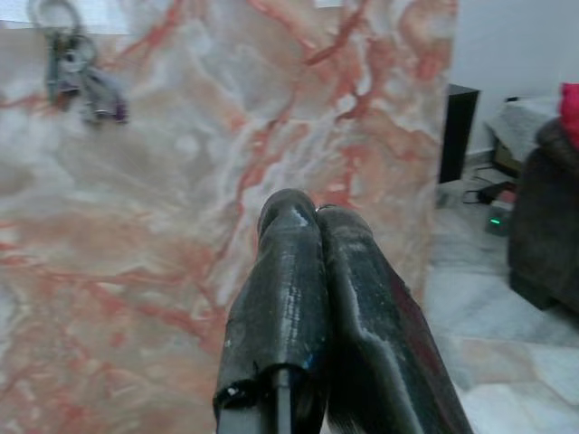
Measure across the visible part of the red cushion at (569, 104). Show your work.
True size ≈ 11.7 cm
Edge pixels: (569, 83), (569, 136)
Size in the image = 136 - 83 = 53 px
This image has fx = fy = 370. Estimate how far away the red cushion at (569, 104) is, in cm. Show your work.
Depth = focal length · true size / size in the image = 370 · 11.7 / 53 = 81.7 cm
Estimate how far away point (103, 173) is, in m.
0.37
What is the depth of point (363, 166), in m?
0.50
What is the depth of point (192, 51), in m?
0.35
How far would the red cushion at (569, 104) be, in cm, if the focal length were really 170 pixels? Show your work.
Depth = focal length · true size / size in the image = 170 · 11.7 / 53 = 37.5 cm
